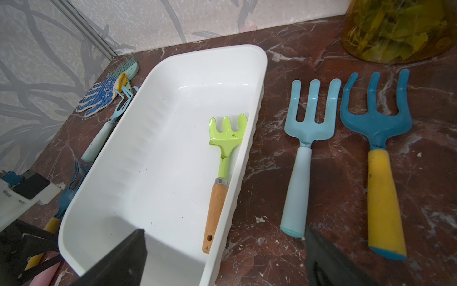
Question: What depth direction, closer to the camera or farther from it, takes the wooden handle near (219, 189) to the yellow handle near (386, 238)?
Answer: closer

Question: Judging by the photo, is the yellow handle near (386, 238) more to the left or more to the right than the wooden handle near (219, 189)?
Answer: right

Question: To head to the yellow handle near (386, 238), should the wooden handle near (219, 189) move down or up in the image?
Answer: down

